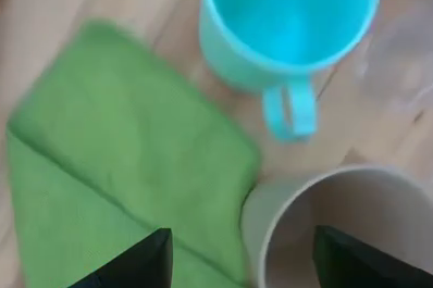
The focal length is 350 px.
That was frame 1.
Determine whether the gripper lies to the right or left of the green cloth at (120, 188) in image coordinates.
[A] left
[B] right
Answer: B
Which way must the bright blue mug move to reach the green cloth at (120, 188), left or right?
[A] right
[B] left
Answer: B
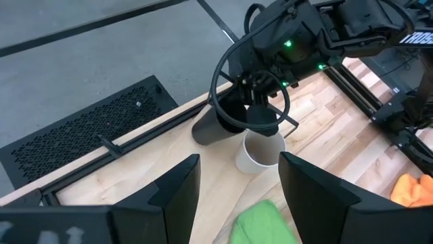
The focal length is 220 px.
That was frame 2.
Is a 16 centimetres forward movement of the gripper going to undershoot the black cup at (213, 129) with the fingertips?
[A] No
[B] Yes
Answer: B
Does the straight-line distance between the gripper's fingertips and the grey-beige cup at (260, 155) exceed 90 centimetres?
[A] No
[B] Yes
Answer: A
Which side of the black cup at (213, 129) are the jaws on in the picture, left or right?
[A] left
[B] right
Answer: B
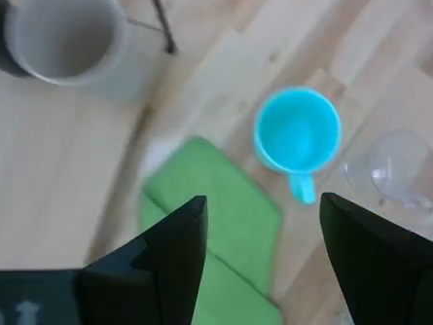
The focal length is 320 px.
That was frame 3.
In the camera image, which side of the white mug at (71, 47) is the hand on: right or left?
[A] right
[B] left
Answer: A
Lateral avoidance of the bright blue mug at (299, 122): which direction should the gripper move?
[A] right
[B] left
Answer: B
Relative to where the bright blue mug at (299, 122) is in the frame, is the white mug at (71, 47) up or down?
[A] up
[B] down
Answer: A
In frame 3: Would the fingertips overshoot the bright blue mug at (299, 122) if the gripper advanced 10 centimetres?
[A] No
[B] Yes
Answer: A
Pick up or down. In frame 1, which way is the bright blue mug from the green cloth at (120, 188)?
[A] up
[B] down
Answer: A
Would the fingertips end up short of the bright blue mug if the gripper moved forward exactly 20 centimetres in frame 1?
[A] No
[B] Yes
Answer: A
